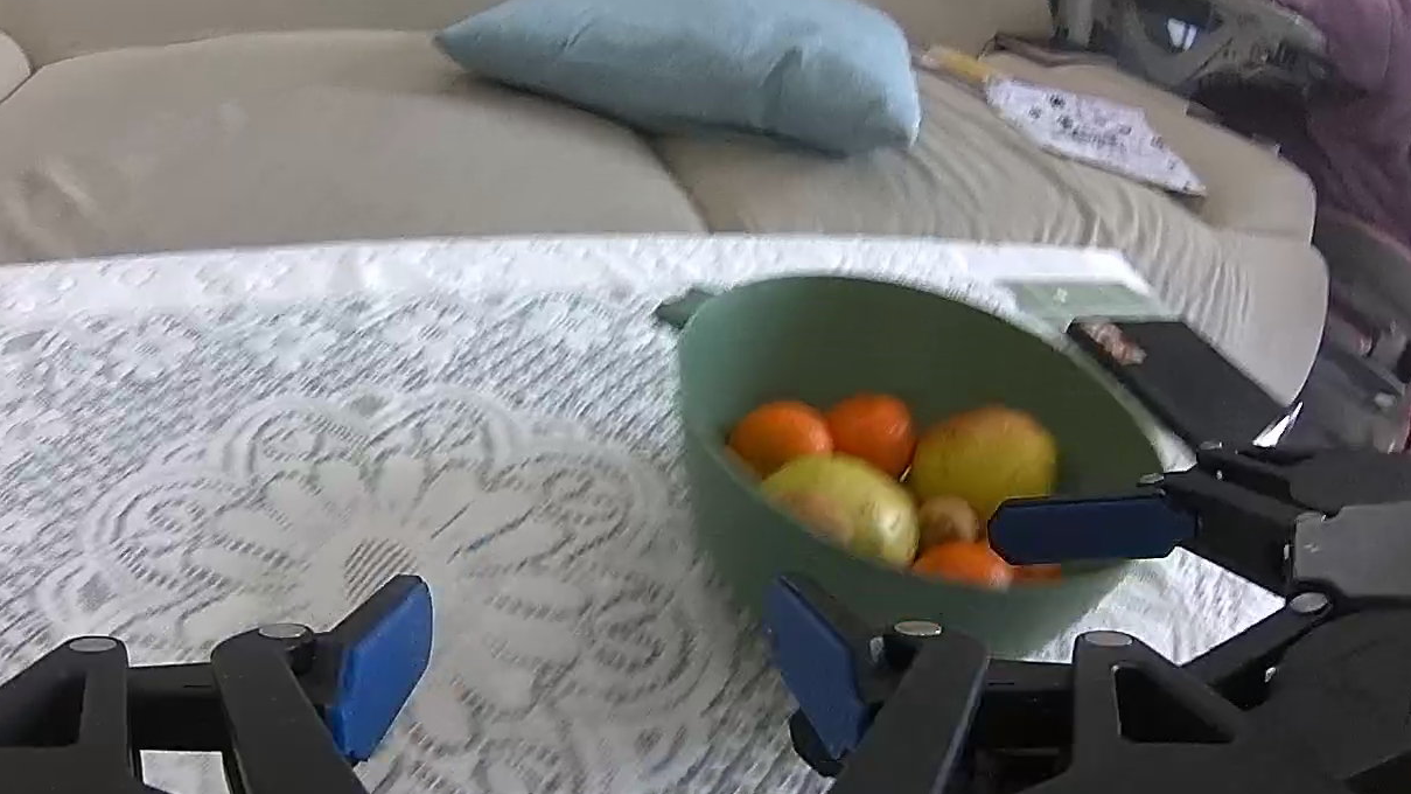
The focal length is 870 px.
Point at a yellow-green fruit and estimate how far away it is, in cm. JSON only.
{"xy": [837, 499], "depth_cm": 28.1}
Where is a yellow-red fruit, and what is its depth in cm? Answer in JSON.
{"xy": [983, 452], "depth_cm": 32.5}
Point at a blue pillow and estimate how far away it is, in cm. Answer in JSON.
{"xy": [687, 51], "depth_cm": 73.5}
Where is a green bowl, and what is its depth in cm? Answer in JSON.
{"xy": [749, 515], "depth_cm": 25.5}
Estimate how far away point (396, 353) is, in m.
0.434
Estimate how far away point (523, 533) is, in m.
0.338
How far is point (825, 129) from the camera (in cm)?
73.3
